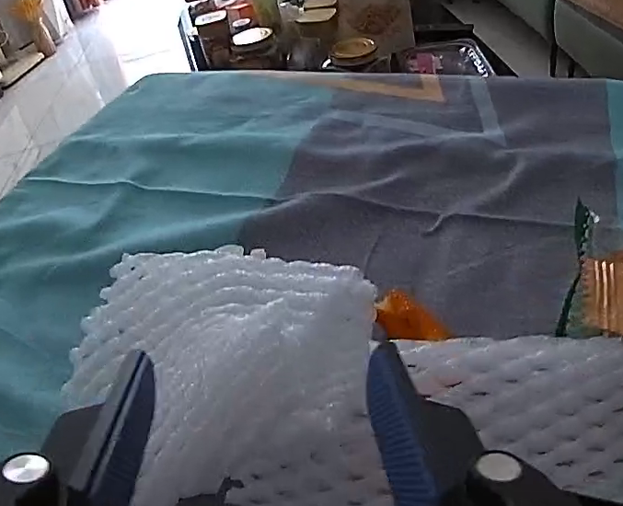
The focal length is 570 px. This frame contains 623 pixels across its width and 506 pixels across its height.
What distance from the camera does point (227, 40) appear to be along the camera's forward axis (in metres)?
1.035

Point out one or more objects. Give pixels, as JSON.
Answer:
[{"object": "white foam net", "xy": [235, 323]}]

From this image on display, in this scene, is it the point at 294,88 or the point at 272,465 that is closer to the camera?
the point at 272,465

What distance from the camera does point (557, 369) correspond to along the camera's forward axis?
0.125 metres

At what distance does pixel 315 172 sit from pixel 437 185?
0.204 feet

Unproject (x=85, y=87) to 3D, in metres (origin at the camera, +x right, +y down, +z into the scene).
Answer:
(-1.028, -0.754, 2.366)

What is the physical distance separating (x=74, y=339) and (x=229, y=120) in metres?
0.175

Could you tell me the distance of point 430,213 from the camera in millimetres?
249

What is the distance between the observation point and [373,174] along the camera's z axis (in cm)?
27.5

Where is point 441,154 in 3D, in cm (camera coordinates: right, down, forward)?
(6.6, -4.9, 27.7)

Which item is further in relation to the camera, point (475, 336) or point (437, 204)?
point (437, 204)

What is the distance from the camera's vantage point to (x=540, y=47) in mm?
1772

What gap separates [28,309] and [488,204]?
22.0 cm

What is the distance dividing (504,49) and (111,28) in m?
2.243

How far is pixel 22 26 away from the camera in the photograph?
285.4 centimetres

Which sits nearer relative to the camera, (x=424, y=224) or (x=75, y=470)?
(x=75, y=470)

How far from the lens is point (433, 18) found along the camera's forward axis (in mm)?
1159

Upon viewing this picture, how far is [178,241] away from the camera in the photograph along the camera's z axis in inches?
10.25
